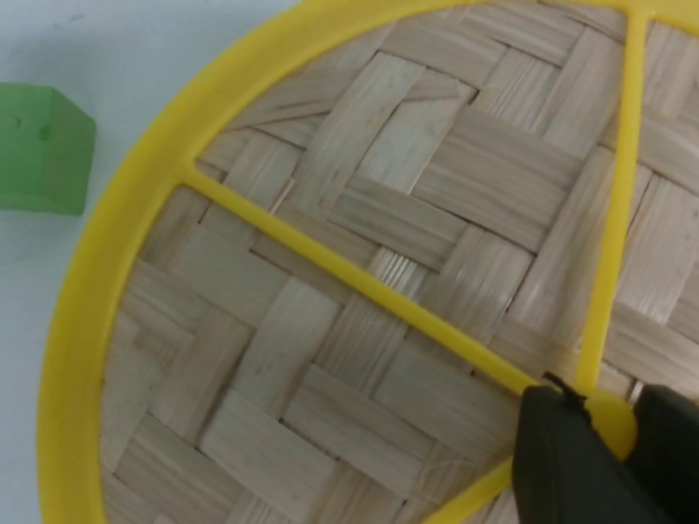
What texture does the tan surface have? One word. Woven
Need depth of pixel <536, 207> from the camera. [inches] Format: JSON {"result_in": 5.8}
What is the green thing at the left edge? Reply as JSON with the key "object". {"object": "green block"}
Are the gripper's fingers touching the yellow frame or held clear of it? The dark fingers are closed around the yellow hub where the spokes meet.
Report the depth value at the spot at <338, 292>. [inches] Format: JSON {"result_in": 5.7}
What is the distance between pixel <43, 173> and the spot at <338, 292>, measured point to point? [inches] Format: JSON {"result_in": 4.4}
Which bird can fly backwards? The hummingbird
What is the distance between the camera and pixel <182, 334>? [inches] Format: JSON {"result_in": 5.8}
